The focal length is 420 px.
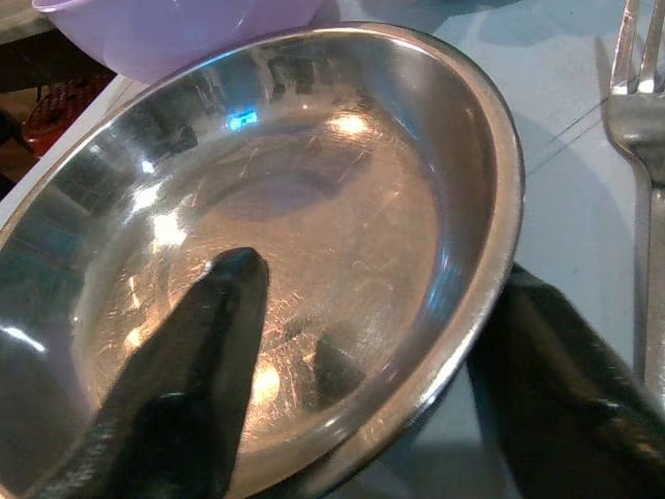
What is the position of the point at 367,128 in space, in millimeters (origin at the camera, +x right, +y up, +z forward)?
(12, 42, 153)

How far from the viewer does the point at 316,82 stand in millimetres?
161

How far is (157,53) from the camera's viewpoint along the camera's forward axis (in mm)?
172

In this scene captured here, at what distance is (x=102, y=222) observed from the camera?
0.175m

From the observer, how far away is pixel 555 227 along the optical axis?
10.5cm

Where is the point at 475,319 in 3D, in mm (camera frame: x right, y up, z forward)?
(23, -12, 69)

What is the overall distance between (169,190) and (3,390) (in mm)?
91

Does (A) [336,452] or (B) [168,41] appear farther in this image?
(B) [168,41]

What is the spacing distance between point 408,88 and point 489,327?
0.275 ft

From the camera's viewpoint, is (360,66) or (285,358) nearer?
(285,358)

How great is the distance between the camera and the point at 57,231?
0.165m

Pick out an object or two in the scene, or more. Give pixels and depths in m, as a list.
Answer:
- plate [313, 199]: 0.149 m

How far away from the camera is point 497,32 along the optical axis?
0.516ft

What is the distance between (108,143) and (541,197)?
0.165 metres

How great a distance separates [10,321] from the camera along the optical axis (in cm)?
14.5

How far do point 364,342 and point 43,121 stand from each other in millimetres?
1148

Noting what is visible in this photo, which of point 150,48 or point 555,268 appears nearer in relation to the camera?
point 555,268

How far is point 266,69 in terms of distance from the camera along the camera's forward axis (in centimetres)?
16.6
